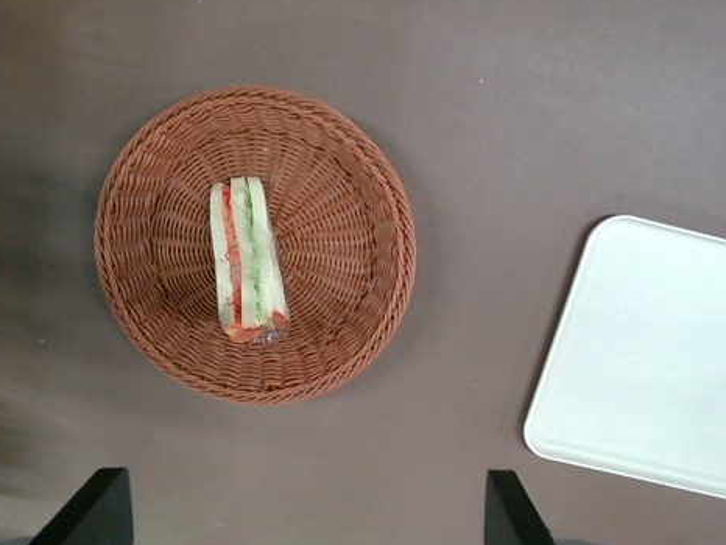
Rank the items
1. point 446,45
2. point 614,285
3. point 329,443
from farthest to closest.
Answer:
1. point 329,443
2. point 614,285
3. point 446,45

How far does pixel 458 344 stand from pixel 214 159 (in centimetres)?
30.4

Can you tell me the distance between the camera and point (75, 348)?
635mm

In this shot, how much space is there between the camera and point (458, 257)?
0.599 meters

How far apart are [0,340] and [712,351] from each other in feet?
2.433

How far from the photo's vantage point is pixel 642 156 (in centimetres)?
57.2

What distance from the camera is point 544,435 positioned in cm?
63.9

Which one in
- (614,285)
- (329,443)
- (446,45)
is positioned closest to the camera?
(446,45)

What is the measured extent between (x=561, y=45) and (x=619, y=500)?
1.573ft

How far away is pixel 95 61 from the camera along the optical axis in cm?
56.6

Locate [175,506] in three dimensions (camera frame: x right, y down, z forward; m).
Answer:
(-0.214, 0.267, 0.679)

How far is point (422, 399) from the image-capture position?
63.7 centimetres

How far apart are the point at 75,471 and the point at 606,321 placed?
0.599m

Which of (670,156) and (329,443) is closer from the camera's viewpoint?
(670,156)

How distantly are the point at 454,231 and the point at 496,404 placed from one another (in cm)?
19.1

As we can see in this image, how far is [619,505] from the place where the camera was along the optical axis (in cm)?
65.9

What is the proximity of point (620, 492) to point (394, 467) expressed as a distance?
24.9cm

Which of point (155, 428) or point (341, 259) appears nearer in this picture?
point (341, 259)

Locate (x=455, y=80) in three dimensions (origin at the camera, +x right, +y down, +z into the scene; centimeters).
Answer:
(8.5, -17.7, 56.1)

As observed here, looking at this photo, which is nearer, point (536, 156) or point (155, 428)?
point (536, 156)

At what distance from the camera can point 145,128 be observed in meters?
0.525

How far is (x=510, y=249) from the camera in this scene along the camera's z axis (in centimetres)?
59.6

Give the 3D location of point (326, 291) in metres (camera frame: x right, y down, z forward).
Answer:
(-0.036, 0.019, 0.597)
